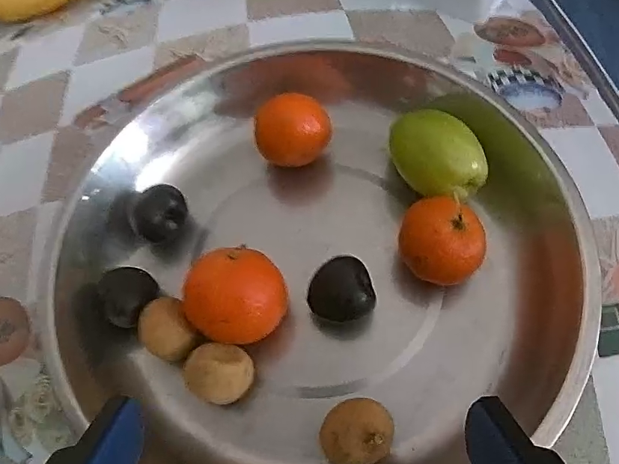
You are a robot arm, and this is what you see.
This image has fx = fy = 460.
Operator: Looking from the camera, where would a wedge on the largest orange near <234, 292> stop it from drifting sideways into the green fruit near <438, 156>, left or right?
Robot: Right.
Operator: Should I tell a person facing the camera to turn to their left from the brown fruit near <359, 426> to find the largest orange near <234, 292>?
Robot: No.
Operator: If a curtain were drawn across the photo starting from the right edge, would the green fruit near <438, 156> be hidden before the centre is?
Robot: Yes.
Operator: Ranked by vertical place in the image, with rank 1 nearest the top edge, which of the largest orange near <234, 292> or the green fruit near <438, 156> has the higher-numbered rank?
Robot: The largest orange.
Operator: Reading the picture upward from its lower edge, which comes last, the largest orange near <234, 292> or the brown fruit near <359, 426>?
Robot: The largest orange.
